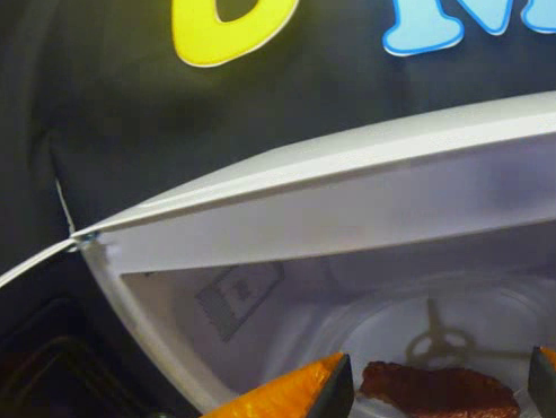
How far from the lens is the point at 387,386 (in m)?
0.22

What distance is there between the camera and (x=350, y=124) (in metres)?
0.53

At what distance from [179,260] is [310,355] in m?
0.21

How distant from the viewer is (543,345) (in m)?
0.19

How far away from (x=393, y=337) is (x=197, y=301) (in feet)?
0.53

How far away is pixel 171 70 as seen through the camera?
2.103 feet

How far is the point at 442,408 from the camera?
17.5 cm

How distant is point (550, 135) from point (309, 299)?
1.068 feet

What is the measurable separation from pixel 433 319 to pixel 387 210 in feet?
0.79

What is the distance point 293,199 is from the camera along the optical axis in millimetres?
100

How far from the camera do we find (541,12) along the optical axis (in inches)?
13.64

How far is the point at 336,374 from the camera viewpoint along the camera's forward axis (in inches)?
5.14

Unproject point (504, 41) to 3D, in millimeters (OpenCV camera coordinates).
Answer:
(282, -274, 388)

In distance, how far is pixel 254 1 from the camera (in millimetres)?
545

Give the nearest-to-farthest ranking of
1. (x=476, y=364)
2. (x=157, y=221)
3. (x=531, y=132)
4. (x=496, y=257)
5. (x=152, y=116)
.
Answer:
(x=531, y=132), (x=157, y=221), (x=476, y=364), (x=496, y=257), (x=152, y=116)

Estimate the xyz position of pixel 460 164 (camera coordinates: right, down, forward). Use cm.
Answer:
(4.1, -1.2, 7.7)

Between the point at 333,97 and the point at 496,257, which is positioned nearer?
the point at 496,257

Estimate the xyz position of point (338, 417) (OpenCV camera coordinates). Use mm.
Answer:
(14, 87, 117)

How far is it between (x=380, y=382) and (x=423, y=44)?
1.566ft

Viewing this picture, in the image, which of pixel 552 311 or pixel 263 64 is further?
pixel 263 64

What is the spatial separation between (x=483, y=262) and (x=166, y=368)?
0.989 feet

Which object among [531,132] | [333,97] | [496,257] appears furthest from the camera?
[333,97]

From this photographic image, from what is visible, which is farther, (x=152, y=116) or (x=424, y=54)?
(x=152, y=116)
